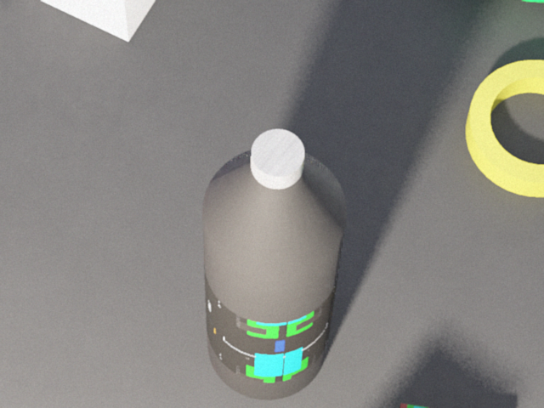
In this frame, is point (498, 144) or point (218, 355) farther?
point (498, 144)

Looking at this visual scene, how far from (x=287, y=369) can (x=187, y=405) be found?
0.310ft

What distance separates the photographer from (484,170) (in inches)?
50.15

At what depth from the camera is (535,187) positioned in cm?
125.7

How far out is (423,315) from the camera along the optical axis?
4.030 ft

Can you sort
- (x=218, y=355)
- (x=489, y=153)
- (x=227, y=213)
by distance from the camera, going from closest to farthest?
(x=227, y=213) < (x=218, y=355) < (x=489, y=153)

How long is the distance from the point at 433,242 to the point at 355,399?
0.454 feet

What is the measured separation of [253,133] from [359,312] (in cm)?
16.8

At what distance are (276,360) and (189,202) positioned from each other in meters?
0.189

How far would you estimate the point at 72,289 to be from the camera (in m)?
1.231

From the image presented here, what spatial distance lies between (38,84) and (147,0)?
0.110m

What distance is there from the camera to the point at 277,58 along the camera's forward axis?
131.8 centimetres

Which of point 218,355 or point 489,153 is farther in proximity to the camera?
point 489,153

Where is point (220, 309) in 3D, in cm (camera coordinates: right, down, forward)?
(-3.3, 6.9, 107.6)

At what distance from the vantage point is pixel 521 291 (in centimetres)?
123.8

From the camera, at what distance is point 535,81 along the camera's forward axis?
1.293 meters

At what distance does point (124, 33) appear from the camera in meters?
1.312

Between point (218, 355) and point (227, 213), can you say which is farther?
point (218, 355)

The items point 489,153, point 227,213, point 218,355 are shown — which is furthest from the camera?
point 489,153

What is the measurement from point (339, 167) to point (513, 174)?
0.133 meters

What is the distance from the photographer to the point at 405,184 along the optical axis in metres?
1.273

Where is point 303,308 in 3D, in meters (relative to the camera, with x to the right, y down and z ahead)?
(0.020, 0.066, 1.044)

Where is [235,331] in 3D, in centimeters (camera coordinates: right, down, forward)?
(-2.4, 8.4, 109.0)
